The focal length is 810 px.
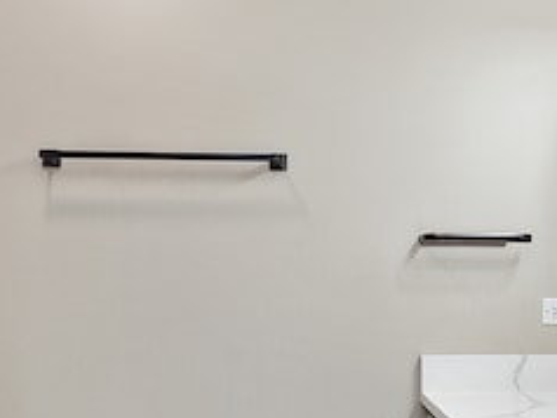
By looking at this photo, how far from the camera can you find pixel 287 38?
7.97 ft

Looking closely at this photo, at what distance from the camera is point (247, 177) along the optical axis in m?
2.38

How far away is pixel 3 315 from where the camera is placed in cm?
236

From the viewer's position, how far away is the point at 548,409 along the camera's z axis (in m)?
1.96

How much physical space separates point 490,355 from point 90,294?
117 centimetres

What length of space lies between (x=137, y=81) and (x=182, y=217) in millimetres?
412

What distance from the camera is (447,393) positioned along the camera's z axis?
89.0 inches

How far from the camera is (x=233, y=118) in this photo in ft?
7.91

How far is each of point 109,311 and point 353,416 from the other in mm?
769

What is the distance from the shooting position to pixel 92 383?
7.67 ft

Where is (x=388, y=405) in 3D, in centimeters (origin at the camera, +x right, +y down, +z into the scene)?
(32, 58, 231)

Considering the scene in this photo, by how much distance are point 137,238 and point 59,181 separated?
27 centimetres

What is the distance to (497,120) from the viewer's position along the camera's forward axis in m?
2.39

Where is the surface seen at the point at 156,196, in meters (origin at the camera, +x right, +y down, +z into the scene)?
(-0.35, -0.03, 2.39)

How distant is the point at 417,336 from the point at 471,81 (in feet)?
2.54

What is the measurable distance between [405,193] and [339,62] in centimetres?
43

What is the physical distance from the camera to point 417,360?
2.32 m

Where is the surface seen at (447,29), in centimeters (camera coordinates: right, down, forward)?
(50, -53, 242)
